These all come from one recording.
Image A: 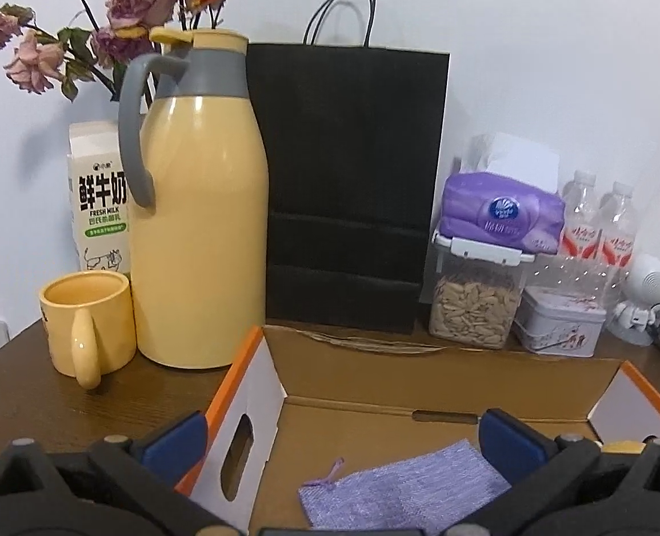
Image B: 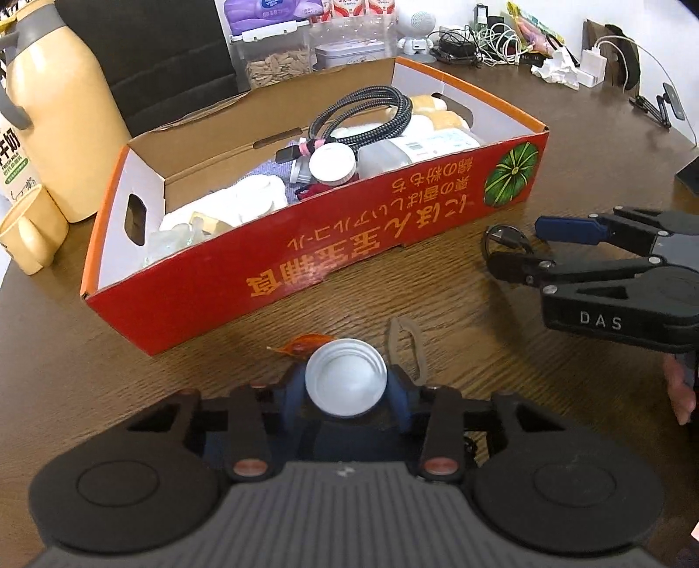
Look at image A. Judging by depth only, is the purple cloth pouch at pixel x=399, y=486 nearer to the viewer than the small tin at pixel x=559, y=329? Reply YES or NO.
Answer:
YES
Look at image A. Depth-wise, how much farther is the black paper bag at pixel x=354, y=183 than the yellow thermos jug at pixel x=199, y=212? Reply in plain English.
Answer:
My estimate is 12 cm.
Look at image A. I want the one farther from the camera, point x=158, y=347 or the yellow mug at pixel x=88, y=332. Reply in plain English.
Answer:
That's point x=158, y=347.
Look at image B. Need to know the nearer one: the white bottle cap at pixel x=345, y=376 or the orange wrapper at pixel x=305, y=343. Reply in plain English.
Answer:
The closer one is the white bottle cap.
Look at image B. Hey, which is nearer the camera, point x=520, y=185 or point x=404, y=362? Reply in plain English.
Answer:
Point x=404, y=362 is closer to the camera.
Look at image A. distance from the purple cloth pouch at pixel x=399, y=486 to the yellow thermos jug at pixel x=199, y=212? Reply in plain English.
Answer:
That's roughly 27 cm.
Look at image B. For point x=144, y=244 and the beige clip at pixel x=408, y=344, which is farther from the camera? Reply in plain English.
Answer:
point x=144, y=244
